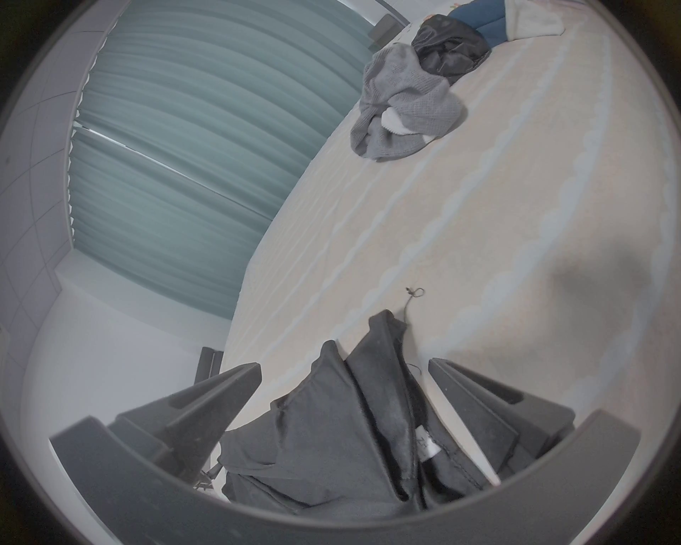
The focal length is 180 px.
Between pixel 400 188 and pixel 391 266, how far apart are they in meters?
0.102

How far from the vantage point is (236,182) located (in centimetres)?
121.8

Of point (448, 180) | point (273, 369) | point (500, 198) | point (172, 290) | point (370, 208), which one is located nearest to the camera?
point (500, 198)

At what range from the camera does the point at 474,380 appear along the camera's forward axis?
0.197ft

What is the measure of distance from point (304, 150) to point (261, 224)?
70.2 cm

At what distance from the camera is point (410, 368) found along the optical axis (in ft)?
0.377

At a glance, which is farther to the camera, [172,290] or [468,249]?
[172,290]

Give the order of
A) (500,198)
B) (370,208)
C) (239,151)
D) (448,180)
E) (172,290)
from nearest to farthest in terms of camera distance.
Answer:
(500,198) → (448,180) → (370,208) → (239,151) → (172,290)

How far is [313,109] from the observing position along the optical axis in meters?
0.996

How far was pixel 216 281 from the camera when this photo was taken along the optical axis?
1.794 meters

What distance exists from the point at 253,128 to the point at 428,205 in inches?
56.43

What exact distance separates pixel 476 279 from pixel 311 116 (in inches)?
57.16

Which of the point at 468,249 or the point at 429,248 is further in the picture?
the point at 429,248

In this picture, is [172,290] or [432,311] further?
[172,290]

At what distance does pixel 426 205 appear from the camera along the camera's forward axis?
161 mm

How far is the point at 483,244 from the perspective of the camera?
0.349 feet

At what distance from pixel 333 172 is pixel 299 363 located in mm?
457

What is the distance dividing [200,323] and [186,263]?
0.797 meters

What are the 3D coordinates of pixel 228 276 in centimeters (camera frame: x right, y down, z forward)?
(-119.4, 4.3, 178.1)

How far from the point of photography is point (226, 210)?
1.342 metres

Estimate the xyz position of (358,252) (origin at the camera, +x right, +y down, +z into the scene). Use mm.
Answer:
(22, -24, 222)

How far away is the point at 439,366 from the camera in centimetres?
7.8

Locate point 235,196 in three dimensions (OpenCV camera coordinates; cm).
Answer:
(-84.0, -60.5, 128.1)
